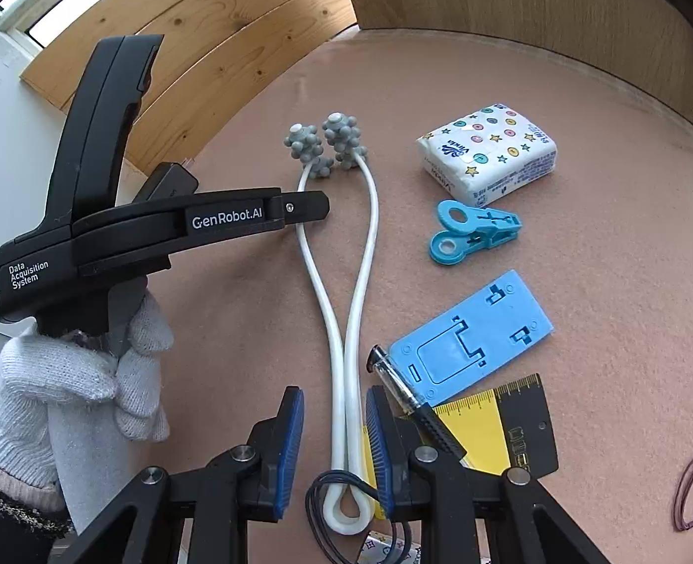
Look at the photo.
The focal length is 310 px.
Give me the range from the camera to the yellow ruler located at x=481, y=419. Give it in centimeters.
11.7 cm or so.
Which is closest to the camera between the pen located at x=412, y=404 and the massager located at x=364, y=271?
The pen is nearer.
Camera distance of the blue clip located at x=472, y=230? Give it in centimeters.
The camera is 13.1 cm from the blue clip located at x=472, y=230.
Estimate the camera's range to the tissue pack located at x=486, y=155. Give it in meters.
Approximately 0.143 m.
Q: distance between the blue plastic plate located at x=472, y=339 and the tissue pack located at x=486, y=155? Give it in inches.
Somewhere around 3.8 in.
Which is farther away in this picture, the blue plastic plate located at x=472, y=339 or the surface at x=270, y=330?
The surface at x=270, y=330.
